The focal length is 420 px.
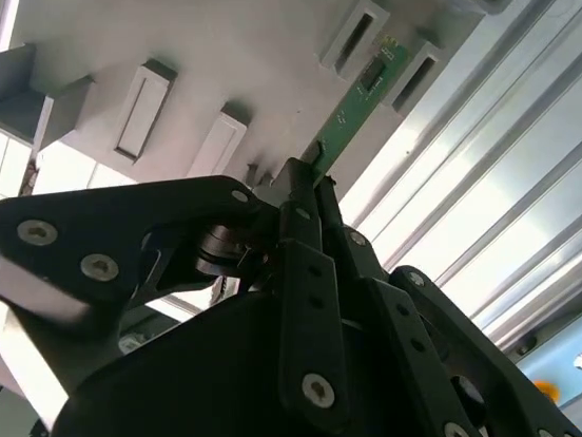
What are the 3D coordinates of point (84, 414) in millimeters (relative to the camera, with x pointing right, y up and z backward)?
(-27, -26, -54)

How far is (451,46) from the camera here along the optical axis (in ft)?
0.70

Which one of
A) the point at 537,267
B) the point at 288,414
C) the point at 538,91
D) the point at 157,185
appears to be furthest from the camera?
the point at 537,267

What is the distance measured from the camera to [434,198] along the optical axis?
26.5cm

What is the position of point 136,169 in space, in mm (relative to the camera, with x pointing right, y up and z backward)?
(-96, 30, -255)

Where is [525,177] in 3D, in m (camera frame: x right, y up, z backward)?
(0.141, 0.025, -0.254)

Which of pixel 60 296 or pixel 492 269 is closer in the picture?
pixel 60 296

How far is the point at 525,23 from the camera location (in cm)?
21.1

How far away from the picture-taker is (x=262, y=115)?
23.4cm

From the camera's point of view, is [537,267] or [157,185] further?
[537,267]

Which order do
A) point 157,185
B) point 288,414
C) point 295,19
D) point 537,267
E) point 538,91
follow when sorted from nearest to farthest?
point 288,414 → point 157,185 → point 295,19 → point 538,91 → point 537,267

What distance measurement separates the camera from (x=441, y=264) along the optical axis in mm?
292

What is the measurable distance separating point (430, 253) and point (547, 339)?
3.93 inches

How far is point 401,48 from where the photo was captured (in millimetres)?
146

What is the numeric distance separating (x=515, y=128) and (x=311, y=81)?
0.12m

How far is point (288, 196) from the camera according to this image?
0.13 meters

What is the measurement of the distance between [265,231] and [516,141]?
0.19 metres

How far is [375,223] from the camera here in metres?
0.28

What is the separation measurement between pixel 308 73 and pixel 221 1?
0.06m

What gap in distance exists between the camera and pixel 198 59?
21.9 cm

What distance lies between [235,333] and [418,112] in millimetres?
197

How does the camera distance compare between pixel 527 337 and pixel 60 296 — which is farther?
pixel 527 337

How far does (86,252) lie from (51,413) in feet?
0.09
